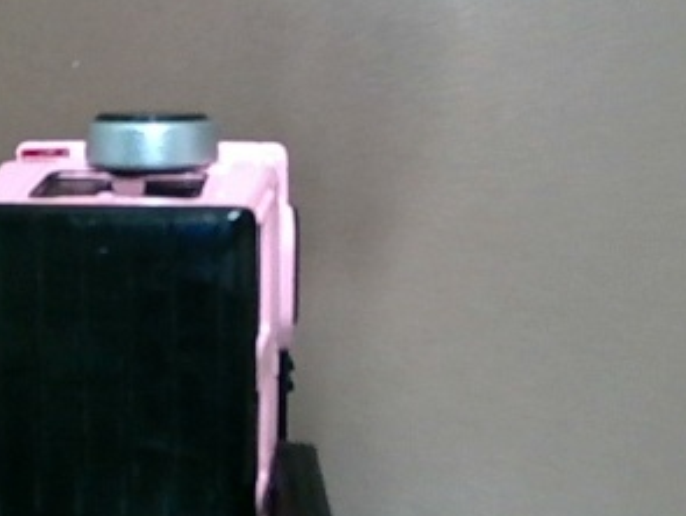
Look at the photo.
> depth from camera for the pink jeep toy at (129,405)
12.2 cm
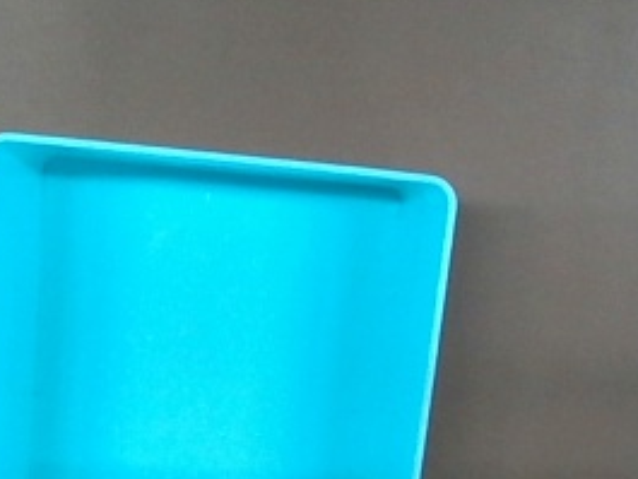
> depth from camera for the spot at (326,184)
56.9 cm
